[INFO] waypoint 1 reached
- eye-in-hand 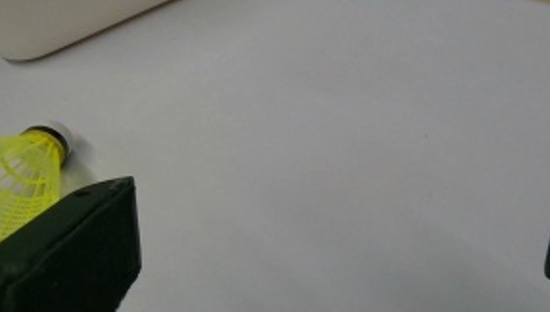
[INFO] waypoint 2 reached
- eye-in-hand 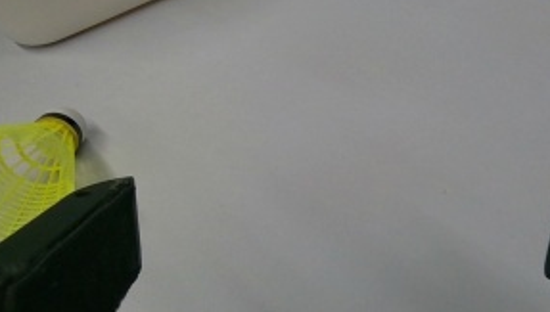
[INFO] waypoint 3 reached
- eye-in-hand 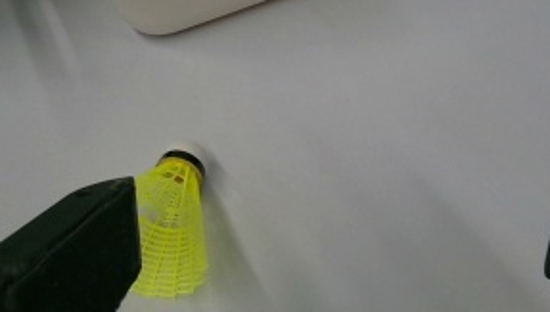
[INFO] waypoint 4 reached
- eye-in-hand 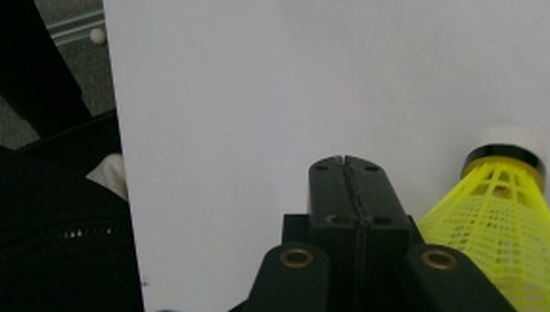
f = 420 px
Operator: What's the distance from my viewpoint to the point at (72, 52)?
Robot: I'd estimate 107.3cm.
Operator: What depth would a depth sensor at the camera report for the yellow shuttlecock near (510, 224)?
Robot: Looks like 11.7cm.
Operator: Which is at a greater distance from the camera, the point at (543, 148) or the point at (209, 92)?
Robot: I think the point at (209, 92).
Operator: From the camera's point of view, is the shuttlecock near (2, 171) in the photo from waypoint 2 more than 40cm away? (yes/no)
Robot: no
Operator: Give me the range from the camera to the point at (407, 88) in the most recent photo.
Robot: Its depth is about 17.9cm.
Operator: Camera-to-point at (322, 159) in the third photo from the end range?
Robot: Approximately 23.4cm.
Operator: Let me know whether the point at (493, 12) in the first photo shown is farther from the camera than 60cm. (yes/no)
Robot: no
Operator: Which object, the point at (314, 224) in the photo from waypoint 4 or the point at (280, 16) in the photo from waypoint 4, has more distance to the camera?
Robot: The more distant is the point at (280, 16) in the photo from waypoint 4.
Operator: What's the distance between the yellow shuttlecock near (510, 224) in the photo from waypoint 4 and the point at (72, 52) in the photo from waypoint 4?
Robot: About 115.0cm apart.
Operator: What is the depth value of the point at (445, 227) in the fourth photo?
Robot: Close to 11.7cm.
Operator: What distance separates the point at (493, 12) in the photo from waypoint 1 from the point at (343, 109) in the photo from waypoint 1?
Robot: roughly 17.4cm
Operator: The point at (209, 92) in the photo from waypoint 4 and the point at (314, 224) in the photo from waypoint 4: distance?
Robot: Just about 13.1cm.
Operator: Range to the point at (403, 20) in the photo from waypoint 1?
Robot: It's roughly 33.9cm from the lens.
